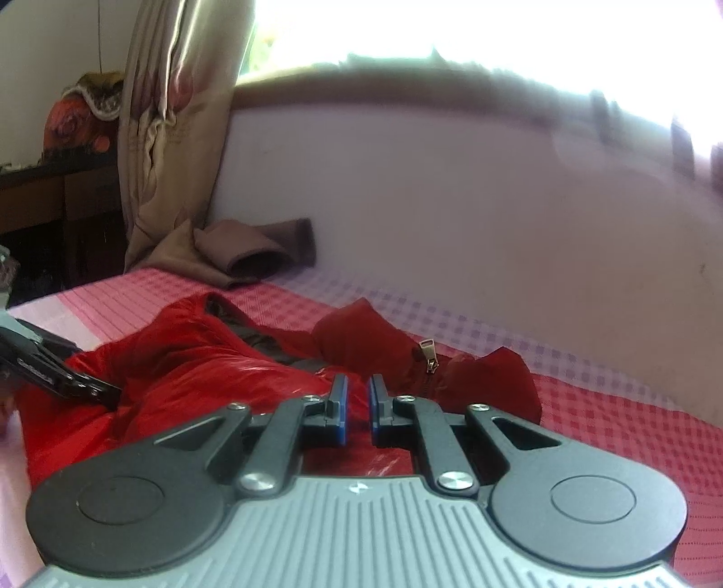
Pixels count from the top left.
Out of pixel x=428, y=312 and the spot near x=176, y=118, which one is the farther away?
the spot near x=176, y=118
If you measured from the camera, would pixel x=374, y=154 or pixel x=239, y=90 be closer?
pixel x=374, y=154
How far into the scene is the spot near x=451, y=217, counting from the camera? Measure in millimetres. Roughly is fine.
491 millimeters
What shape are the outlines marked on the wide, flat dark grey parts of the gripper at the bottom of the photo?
They are round, looking like ovals from this angle.
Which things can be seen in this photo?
A red garment with a zipper, a checked cloth surface, a curtain, a bright window, a pale wall, a rolled brown cloth and parts of grippers are in view.
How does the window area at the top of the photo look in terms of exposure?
Overexposed and washed out
